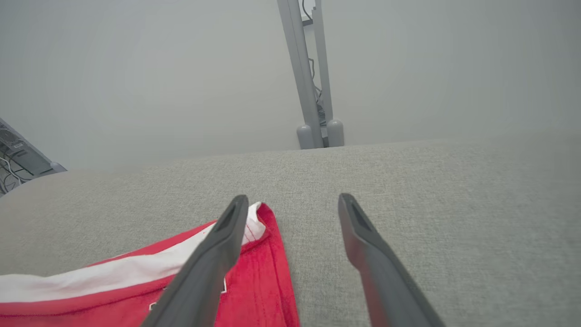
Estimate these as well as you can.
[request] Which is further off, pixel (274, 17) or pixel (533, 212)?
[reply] pixel (274, 17)
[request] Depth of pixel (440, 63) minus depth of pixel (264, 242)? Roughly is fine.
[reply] 208 millimeters
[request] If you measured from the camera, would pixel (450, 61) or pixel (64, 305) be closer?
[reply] pixel (64, 305)
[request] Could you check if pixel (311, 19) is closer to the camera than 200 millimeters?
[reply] no
